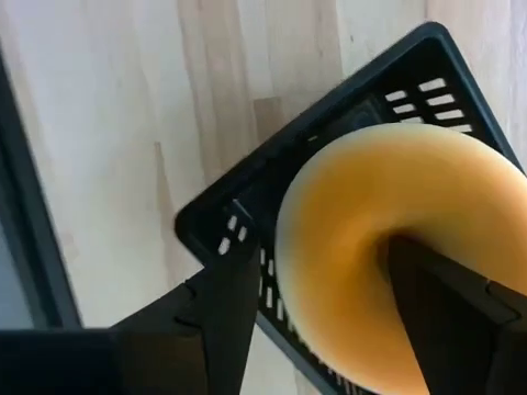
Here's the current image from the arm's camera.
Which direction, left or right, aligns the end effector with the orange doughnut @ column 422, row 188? Right
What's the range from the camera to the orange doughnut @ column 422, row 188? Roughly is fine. 96mm
